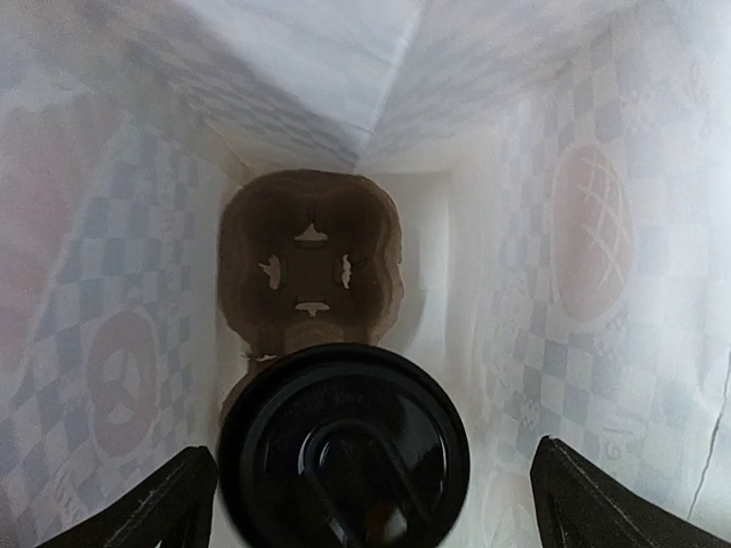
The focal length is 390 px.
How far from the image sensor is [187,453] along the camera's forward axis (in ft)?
0.277

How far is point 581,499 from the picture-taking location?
66mm

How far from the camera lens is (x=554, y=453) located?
8.1 cm

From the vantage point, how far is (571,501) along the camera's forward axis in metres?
0.070

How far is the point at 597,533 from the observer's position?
0.058 m

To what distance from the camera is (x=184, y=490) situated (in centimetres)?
7.6

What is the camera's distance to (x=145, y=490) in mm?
66
